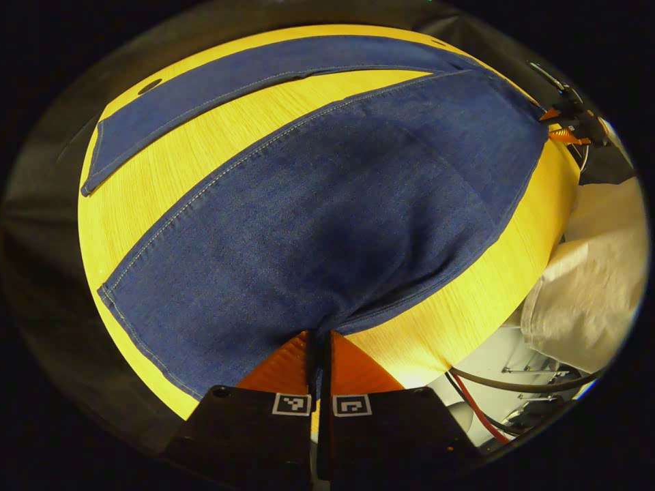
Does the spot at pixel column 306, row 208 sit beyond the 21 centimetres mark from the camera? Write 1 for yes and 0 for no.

0

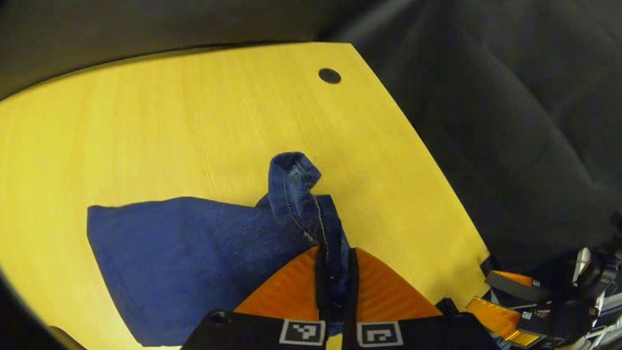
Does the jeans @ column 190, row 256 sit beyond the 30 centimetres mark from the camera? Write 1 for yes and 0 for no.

0

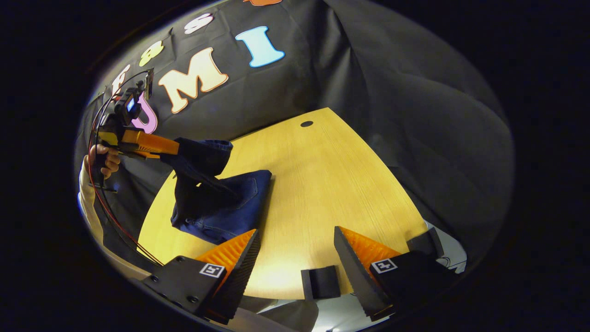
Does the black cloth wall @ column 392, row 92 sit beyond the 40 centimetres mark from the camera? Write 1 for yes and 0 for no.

1

